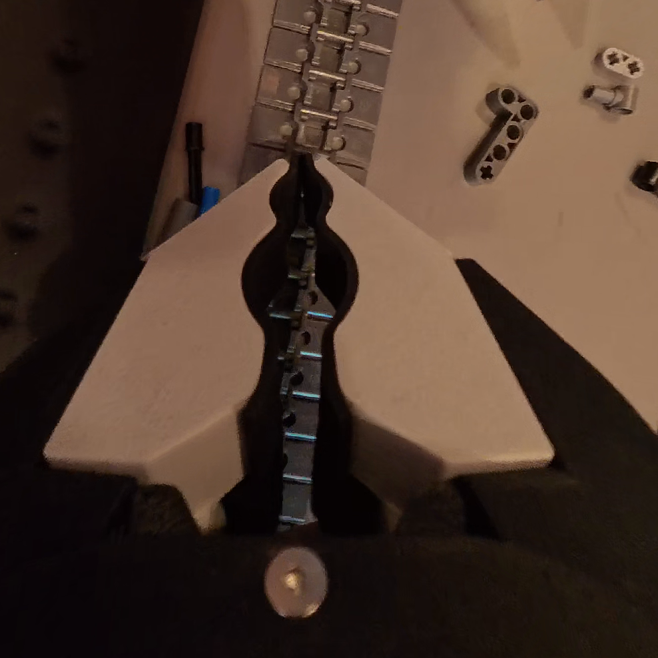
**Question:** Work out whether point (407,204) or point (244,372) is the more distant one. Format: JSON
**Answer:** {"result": "point (407,204)"}

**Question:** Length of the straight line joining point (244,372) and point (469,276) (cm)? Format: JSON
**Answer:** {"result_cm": 4.2}

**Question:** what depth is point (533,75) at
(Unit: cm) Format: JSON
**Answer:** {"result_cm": 16.7}

